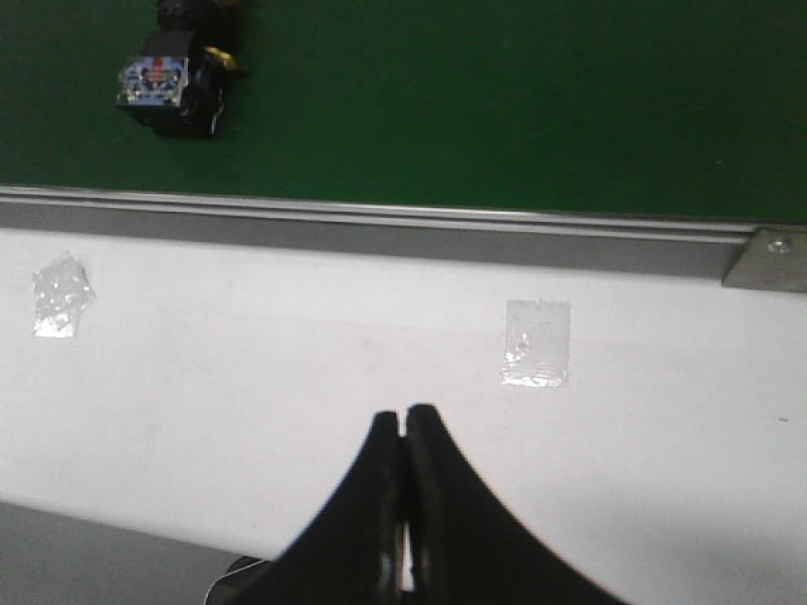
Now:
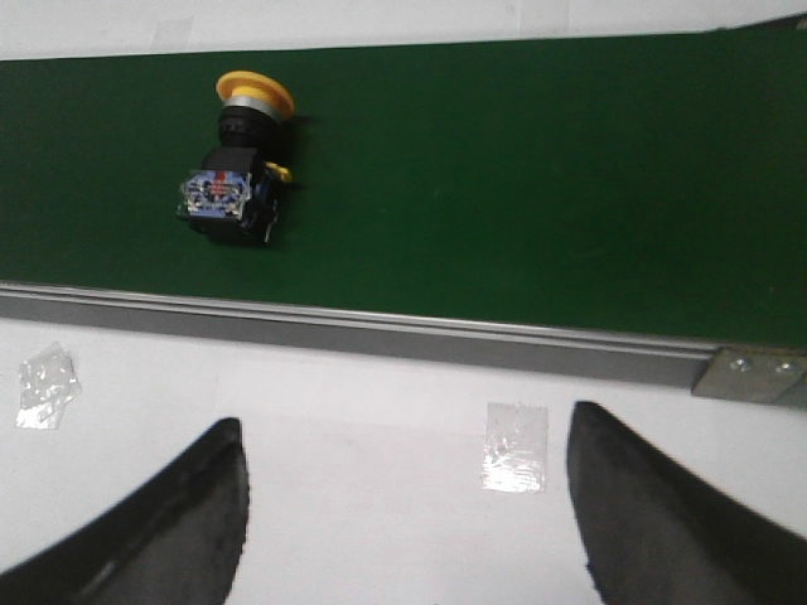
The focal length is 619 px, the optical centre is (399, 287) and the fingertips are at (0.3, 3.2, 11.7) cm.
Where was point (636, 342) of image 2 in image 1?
[666, 226]
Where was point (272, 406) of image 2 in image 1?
[288, 309]
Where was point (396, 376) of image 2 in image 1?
[411, 275]
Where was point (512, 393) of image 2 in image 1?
[532, 290]
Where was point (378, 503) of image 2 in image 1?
[399, 400]
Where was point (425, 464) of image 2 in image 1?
[444, 361]
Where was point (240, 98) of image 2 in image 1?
out of view
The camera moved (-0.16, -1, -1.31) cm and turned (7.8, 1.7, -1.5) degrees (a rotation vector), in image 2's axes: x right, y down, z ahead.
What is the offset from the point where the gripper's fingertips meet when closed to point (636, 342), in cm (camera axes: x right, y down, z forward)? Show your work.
In image 1: (666, 226)
Lens distortion: small, but the shift is too small to rely on once the turn is undone
Estimated depth ≈ 25.2 cm
Right of the camera = (x - centre x) * depth / focal length = (636 - 399) * 25.2 / 619 = 9.6 cm
Down from the camera = (y - centre y) * depth / focal length = (342 - 287) * 25.2 / 619 = 2.2 cm
From the fingertips = (right, down, depth) - fingertips = (9.6, 2.2, 25.2) - (0.3, 3.2, 11.7) = (9.3, -1.0, 13.5) cm
Between the fingers? no
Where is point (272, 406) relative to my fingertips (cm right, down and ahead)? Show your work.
In image 1: (288, 309)
Lens distortion: small, but the shift is too small to rely on once the turn is undone
Estimated depth ≈ 35.1 cm
Right of the camera = (x - centre x) * depth / focal length = (272 - 399) * 35.1 / 619 = -7.2 cm
Down from the camera = (y - centre y) * depth / focal length = (406 - 287) * 35.1 / 619 = 6.7 cm
From the fingertips = (right, down, depth) - fingertips = (-7.2, 6.7, 35.1) - (0.3, 3.2, 11.7) = (-7.5, 3.5, 23.4) cm
Between the fingers? no
